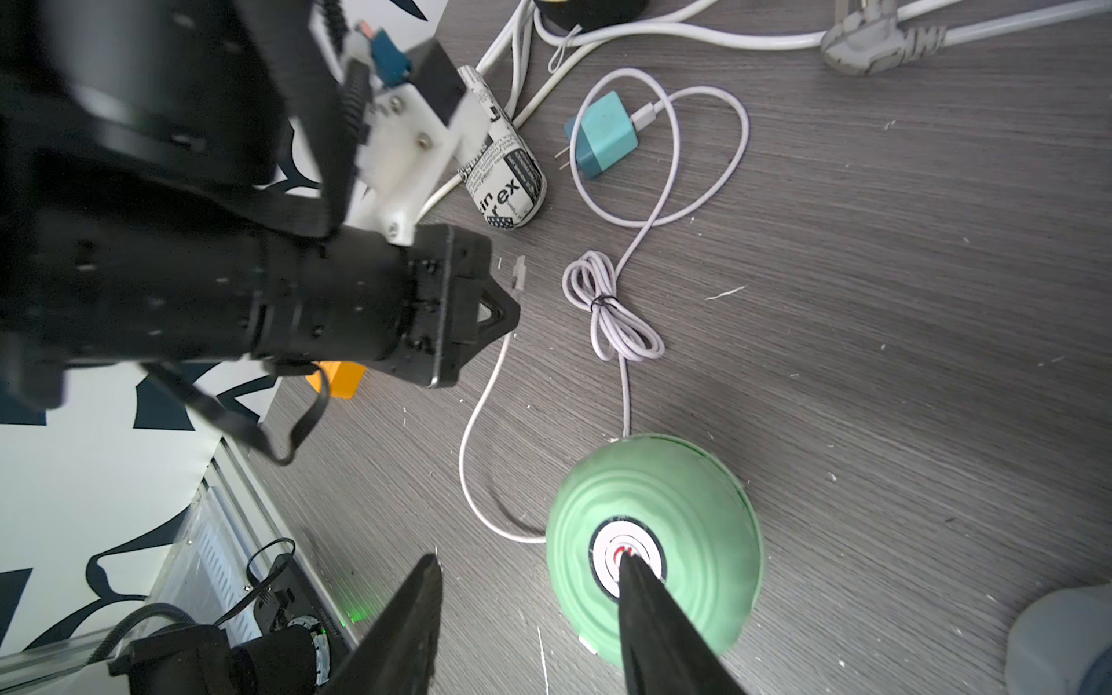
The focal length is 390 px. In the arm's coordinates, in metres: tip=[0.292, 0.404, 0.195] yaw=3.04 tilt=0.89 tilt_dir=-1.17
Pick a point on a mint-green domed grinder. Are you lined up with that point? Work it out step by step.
Mint-green domed grinder: pixel (691, 498)
Going straight down, the gripper lands at: (622, 539)
Error right in the image ≈ 0.026 m
Error up in the image ≈ 0.014 m
Image right, in the arm's axes = (cos(yaw), sin(yaw)) = (cos(3.04), sin(3.04)) = (-0.995, 0.101)
Image up, in the arm's axes = (-sin(yaw), cos(yaw)) = (-0.101, -0.995)
Move = error right × image right + error up × image up = 0.026 × (-0.995, 0.101) + 0.014 × (-0.101, -0.995) = (-0.027, -0.011) m
New position = tip + move = (0.292, 0.404) + (-0.027, -0.011) = (0.265, 0.393) m
Distance to move = √((-0.027)² + (-0.011)²) = 0.029 m
Lined up (within 0.02 m)? 0.029 ≥ 0.02, so no
